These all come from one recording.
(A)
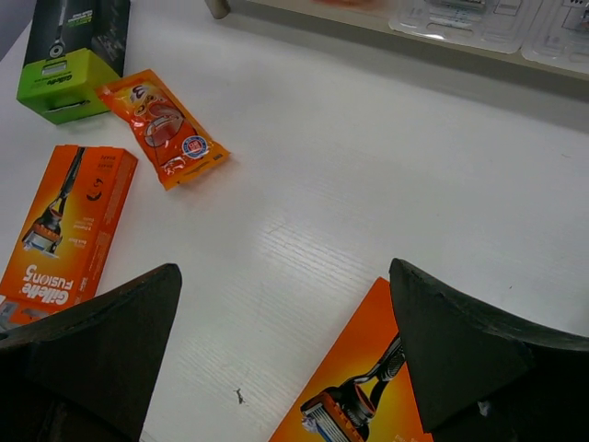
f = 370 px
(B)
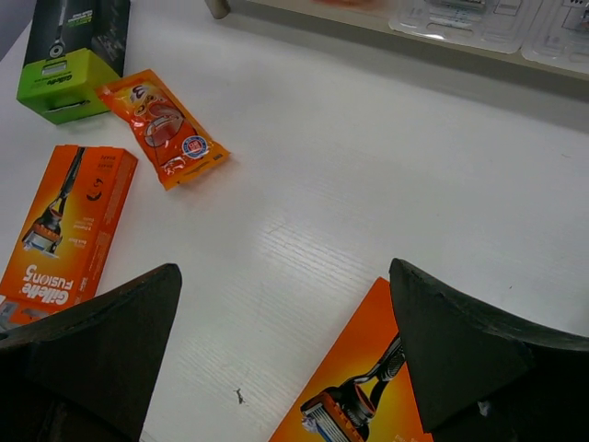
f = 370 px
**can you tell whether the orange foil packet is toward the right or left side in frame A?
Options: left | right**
left

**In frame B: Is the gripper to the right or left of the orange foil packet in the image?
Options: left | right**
right

